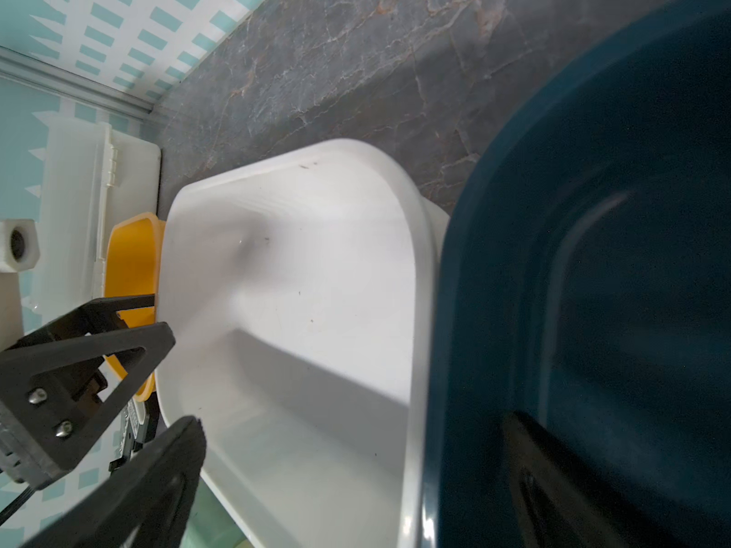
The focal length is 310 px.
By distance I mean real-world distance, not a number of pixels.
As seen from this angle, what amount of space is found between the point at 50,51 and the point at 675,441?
0.78 meters

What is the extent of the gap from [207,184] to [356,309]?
5.04 inches

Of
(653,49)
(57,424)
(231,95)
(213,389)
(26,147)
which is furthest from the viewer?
(26,147)

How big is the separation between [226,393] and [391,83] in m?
0.24

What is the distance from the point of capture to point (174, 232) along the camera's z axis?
0.24 m

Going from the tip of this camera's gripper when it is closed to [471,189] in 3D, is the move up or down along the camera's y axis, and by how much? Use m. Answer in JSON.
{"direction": "up", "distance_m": 0.069}

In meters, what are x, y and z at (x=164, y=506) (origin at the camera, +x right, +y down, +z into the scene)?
(-0.054, 0.058, 0.081)

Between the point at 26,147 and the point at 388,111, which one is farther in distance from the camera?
the point at 26,147

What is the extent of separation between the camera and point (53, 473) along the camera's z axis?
15.0 centimetres

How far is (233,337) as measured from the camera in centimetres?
28.2

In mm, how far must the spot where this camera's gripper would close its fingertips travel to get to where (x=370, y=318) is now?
90

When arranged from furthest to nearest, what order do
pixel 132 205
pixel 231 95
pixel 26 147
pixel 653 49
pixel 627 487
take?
pixel 26 147, pixel 132 205, pixel 231 95, pixel 627 487, pixel 653 49

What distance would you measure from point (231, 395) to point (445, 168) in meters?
0.23

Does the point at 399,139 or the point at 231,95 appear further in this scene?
the point at 231,95

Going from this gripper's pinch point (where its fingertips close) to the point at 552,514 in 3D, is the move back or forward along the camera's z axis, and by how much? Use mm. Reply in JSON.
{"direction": "back", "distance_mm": 17}

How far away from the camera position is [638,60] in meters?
0.07

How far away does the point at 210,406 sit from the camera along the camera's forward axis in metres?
0.23

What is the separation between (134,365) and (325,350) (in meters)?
0.12

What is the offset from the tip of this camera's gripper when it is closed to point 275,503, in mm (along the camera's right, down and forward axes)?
(-41, 59, 59)

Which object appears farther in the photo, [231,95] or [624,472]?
[231,95]

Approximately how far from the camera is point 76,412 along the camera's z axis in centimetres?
16.8

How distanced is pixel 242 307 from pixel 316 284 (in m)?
0.11

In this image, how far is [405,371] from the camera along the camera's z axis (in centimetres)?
16.6

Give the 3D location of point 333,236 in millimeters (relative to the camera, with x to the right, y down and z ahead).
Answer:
(-22, -24, 205)

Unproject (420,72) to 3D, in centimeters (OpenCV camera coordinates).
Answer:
(2.9, -10.3, 16.7)

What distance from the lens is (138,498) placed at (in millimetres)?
67

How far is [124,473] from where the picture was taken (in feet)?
0.22
